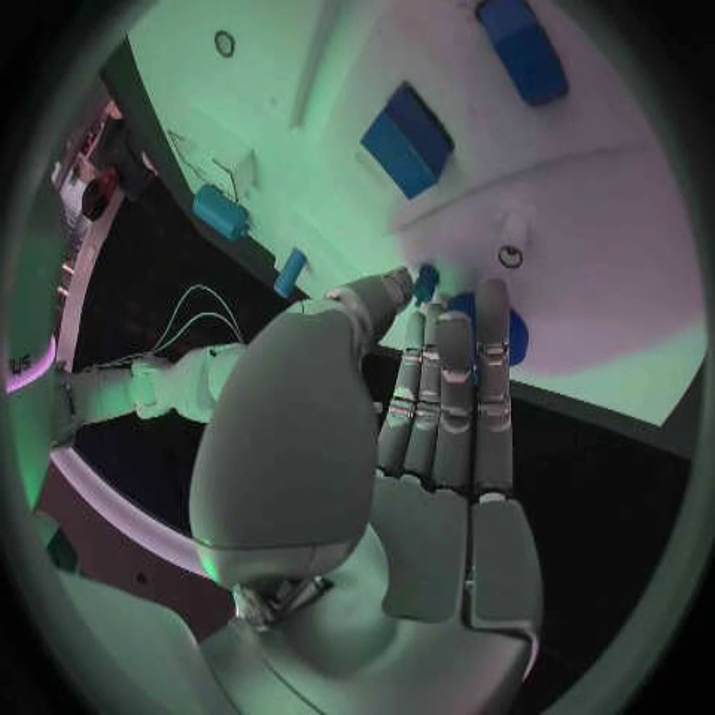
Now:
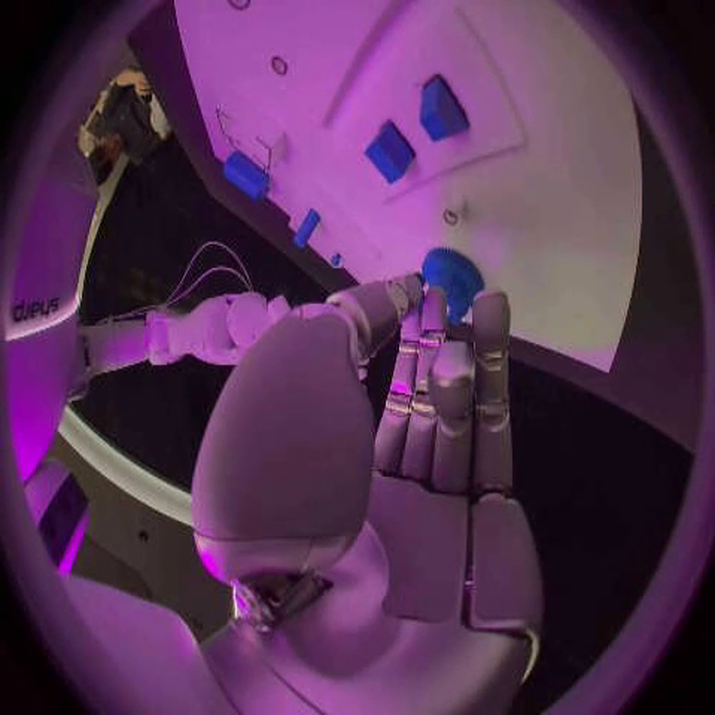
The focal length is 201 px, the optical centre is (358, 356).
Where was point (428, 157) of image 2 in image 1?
[477, 150]
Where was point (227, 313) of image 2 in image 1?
[210, 367]
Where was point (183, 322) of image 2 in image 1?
[169, 373]
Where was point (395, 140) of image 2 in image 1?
[419, 119]
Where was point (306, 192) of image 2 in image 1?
[286, 228]
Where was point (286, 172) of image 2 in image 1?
[260, 202]
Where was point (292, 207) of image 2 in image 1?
[275, 247]
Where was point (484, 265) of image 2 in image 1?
[534, 316]
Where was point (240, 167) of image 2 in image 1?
[209, 202]
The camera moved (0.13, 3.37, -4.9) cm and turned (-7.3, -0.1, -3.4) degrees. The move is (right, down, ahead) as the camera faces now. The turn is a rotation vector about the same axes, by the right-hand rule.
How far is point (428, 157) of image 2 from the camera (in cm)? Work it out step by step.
In image 1: (477, 150)
Lens distortion: too large to triangulate
Depth by eye ≈ 8.4 cm
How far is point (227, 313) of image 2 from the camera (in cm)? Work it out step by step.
In image 1: (210, 367)
Lens distortion: too large to triangulate
Depth by eye ≈ 32.6 cm
